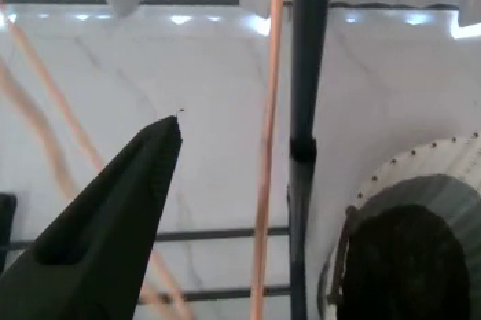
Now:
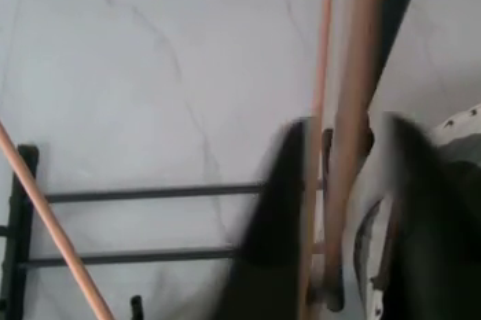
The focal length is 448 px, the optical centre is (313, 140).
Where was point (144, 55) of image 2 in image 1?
[126, 112]
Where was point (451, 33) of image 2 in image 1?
[403, 95]
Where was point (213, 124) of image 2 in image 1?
[187, 175]
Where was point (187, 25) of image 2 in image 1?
[167, 86]
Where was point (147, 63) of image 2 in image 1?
[128, 119]
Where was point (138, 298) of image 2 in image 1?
out of view
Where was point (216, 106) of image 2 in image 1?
[191, 158]
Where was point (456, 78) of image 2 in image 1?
[409, 135]
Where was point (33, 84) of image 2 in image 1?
[17, 137]
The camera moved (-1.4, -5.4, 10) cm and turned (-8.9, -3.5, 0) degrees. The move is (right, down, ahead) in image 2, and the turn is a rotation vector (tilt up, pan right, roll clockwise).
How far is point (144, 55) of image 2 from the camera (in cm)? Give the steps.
Same point in image 1: (126, 112)
Lens distortion: small
Without the rotation = (126, 112) rotated by (8.9, 3.5, 0) degrees = (154, 42)
Shift in y = 42 − 55 = -13 px
Pixels from centre = 42 − 140 = -98 px
Depth = (focal length × move down − pixels from centre × move ahead) ÷ shift = (448 × (-5.4) − (-98) × 10) ÷ (-13) = (-2419.2 − (-980)) ÷ (-13) = -1439.2 ÷ (-13) = 110.7 cm
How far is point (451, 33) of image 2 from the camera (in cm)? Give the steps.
Same point in image 1: (403, 95)
Lens distortion: small
Without the rotation = (403, 95) rotated by (8.9, 3.5, 0) degrees = (435, 22)
Shift in x = 435 − 451 = -16 px
Pixels from centre = 435 − 313 = 122 px
Depth = (focal length × move right − pixels from centre × move ahead) ÷ shift = (448 × (-1.4) − 122 × 10) ÷ (-16) = (-627.2 − 1220) ÷ (-16) = -1847.2 ÷ (-16) = 115.5 cm
